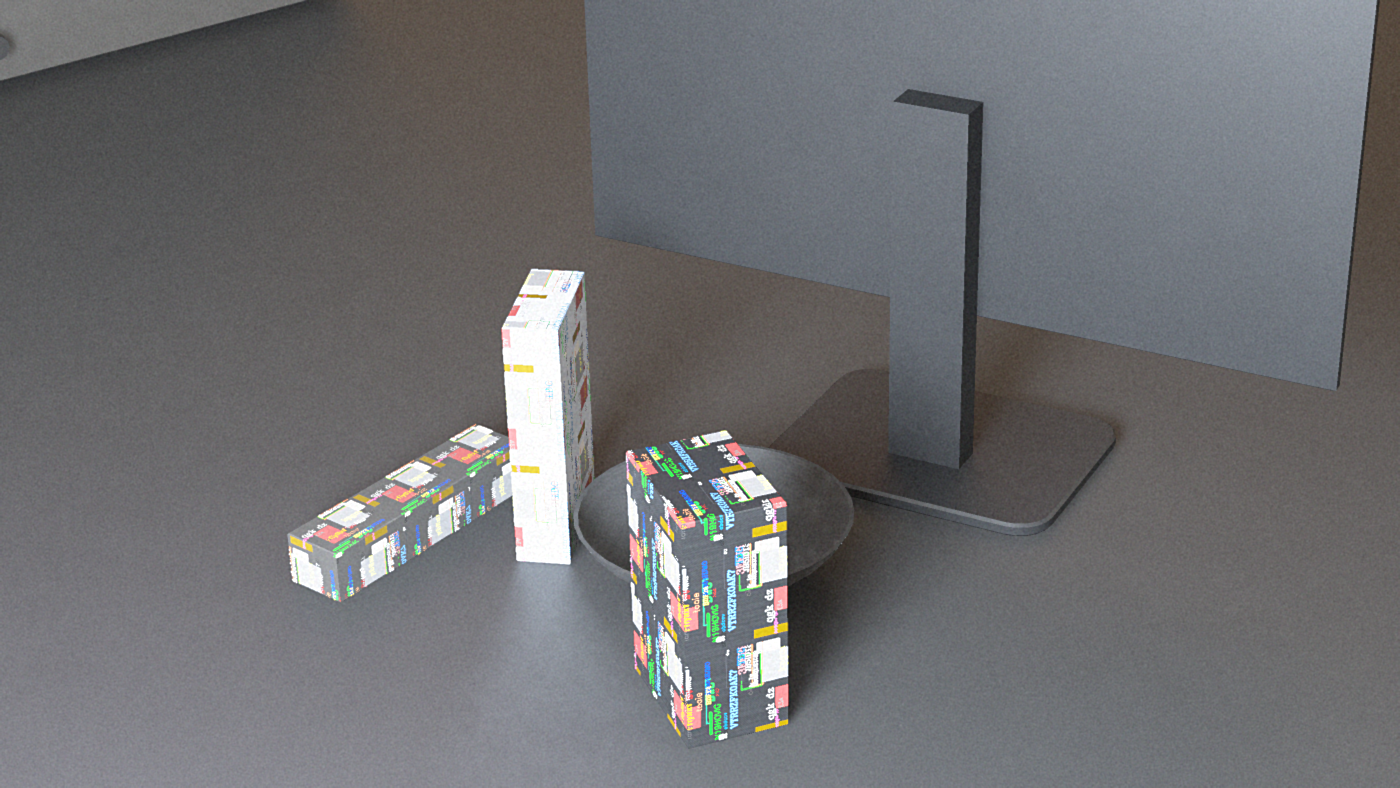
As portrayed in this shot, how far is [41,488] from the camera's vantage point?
1892mm

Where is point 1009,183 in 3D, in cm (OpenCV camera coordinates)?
(20.9, -14.2, 177.6)

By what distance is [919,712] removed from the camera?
1.624 metres

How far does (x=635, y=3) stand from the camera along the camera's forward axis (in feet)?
6.100

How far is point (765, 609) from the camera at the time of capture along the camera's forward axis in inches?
61.78

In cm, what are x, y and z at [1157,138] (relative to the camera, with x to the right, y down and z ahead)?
(29.7, -16.6, 170.9)

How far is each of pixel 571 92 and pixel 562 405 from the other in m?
0.867

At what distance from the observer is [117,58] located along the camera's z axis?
265.2 centimetres

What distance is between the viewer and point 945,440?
186.1cm

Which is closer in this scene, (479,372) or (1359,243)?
(479,372)

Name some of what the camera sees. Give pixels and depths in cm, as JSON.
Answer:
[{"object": "box", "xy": [402, 514], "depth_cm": 177.4}]

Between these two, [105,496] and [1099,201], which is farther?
[105,496]

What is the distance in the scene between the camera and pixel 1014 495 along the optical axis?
1832mm

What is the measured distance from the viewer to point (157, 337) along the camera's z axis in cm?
210.0

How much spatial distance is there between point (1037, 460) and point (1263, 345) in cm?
20.6

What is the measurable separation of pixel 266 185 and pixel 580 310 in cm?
67.9

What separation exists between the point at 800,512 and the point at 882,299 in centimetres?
36.8

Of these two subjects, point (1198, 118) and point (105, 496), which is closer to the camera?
point (1198, 118)
